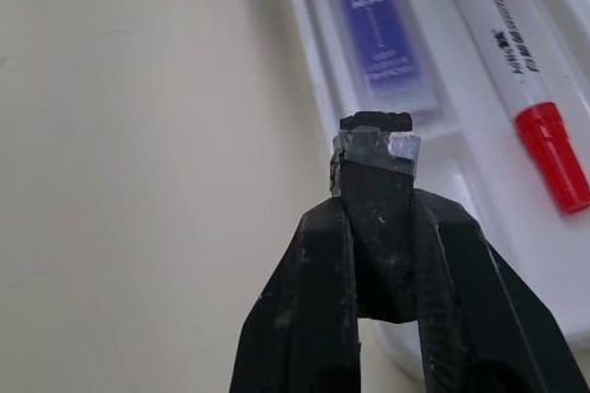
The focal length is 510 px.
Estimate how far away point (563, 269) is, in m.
0.143
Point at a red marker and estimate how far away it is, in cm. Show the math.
Position in the image: (512, 68)
Endpoints: (487, 67), (527, 48)
Span in the image = √((527 − 487)² + (67 − 48)²) = 44 px
Actual span ≈ 1.4 cm
Distance from the camera = focal length × actual span / span in the image = 510 × 1.4 / 44 = 16.2 cm
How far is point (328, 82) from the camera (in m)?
0.178
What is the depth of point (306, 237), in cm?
7.9
